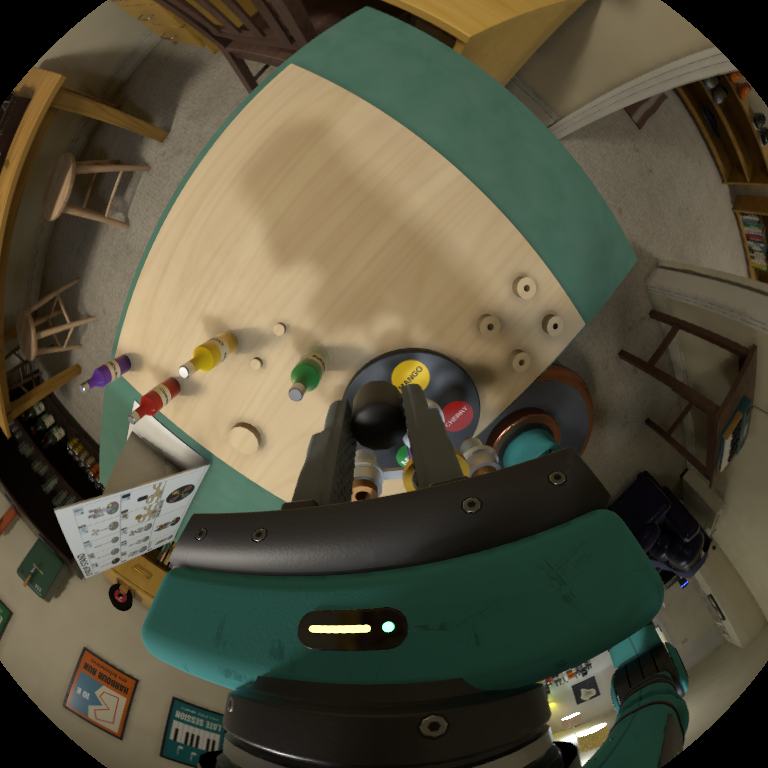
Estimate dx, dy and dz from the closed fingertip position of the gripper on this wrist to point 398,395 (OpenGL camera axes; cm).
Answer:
(1.0, 0.7, 0.5)

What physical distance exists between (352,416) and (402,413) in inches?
0.94

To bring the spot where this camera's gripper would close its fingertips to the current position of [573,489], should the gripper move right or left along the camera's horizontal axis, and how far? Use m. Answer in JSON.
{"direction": "right", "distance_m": 0.044}

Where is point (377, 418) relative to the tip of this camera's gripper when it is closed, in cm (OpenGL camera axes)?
(0.0, -0.3, 2.3)

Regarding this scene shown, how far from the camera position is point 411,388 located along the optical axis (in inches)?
5.50

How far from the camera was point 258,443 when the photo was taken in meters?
0.397

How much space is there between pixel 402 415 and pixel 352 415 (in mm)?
24

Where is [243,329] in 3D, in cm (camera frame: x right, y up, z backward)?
(-18.4, 7.1, -33.9)

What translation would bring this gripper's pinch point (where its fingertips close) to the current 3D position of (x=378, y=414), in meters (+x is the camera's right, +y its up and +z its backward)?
(0.000, -0.001, 0.023)

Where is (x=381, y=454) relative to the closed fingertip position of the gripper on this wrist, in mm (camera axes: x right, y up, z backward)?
(-1, -89, -254)

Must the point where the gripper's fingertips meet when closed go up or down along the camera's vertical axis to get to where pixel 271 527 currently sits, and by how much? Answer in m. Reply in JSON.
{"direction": "down", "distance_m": 0.022}

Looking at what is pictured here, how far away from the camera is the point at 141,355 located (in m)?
0.345

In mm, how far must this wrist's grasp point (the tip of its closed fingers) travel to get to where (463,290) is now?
239

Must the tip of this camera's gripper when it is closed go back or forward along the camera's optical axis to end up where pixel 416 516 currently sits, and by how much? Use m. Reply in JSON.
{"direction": "back", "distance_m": 0.096}

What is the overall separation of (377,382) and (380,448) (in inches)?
1.38

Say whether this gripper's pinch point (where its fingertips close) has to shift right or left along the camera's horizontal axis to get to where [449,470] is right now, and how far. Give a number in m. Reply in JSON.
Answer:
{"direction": "right", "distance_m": 0.023}

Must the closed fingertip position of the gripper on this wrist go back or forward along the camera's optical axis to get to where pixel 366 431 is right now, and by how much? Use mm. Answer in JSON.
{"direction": "back", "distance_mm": 21}

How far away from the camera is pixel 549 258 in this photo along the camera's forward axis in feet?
1.036

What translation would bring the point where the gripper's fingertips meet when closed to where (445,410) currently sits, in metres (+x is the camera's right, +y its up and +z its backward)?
(0.086, -0.023, -0.226)

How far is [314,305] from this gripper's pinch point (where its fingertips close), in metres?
0.224
